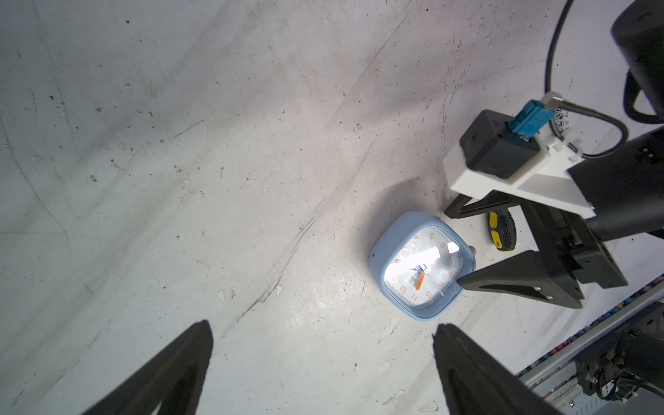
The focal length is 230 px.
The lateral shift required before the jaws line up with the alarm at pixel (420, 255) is 9.6 cm to the right.
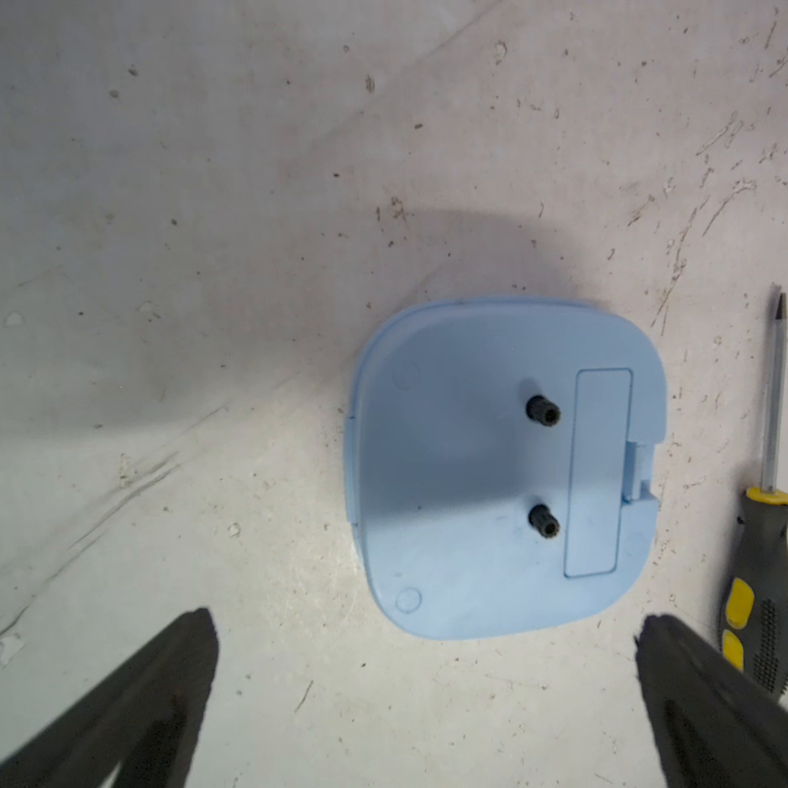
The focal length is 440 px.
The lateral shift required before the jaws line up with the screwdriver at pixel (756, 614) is 12.9 cm to the right.
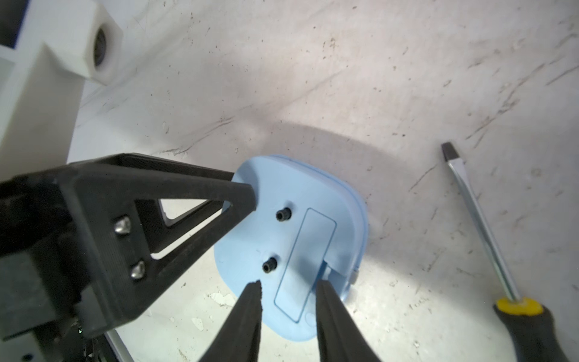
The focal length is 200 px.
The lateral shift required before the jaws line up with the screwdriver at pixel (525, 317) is 10.1 cm to the right.
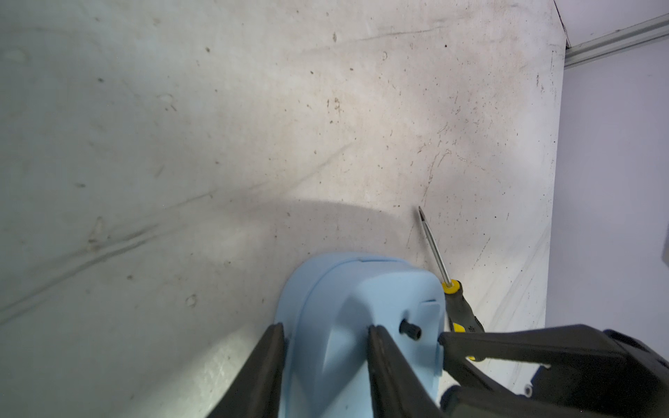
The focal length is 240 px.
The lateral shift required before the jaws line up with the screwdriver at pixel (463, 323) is 11.6 cm to the right.
